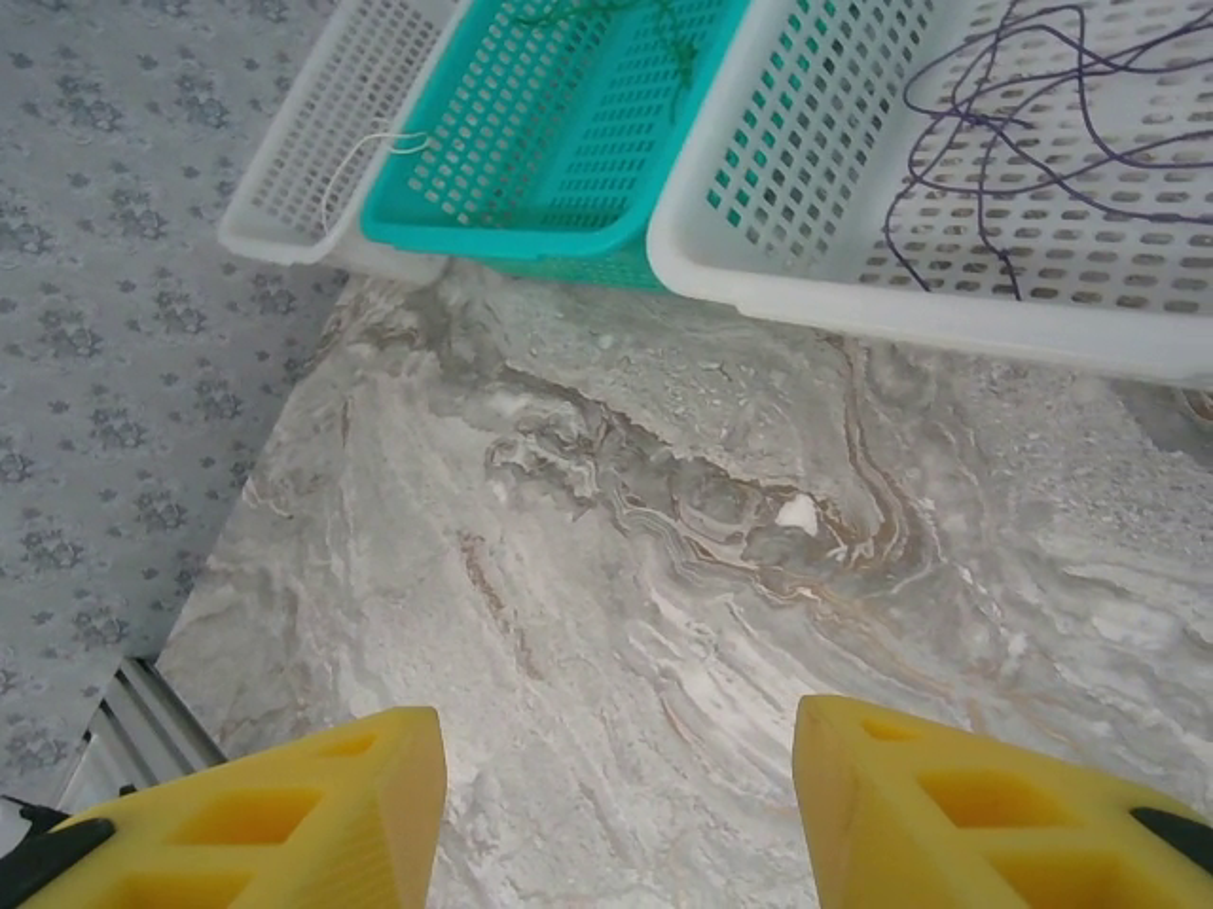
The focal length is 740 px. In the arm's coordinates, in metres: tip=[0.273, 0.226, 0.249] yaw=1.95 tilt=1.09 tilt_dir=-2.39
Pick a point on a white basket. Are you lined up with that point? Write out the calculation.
White basket: at (781, 245)
Spot straight below the gripper: (994, 824)
Offset right in the picture ≈ -0.019 m
Offset up in the picture ≈ 0.244 m
Picture right, in the arm's axes = (cos(yaw), sin(yaw)) = (cos(1.95), sin(1.95)) = (-0.370, 0.929)
Picture up, in the arm's axes = (-sin(yaw), cos(yaw)) = (-0.929, -0.370)
Move = offset right × picture right + offset up × picture up = -0.019 × (-0.370, 0.929) + 0.244 × (-0.929, -0.370) = (-0.220, -0.108) m
Goal = tip + move = (0.273, 0.226) + (-0.220, -0.108) = (0.053, 0.118) m
Distance to move = √((-0.220)² + (-0.108)²) = 0.245 m
Lined up (within 0.02 m)? 0.245 ≥ 0.02, so no
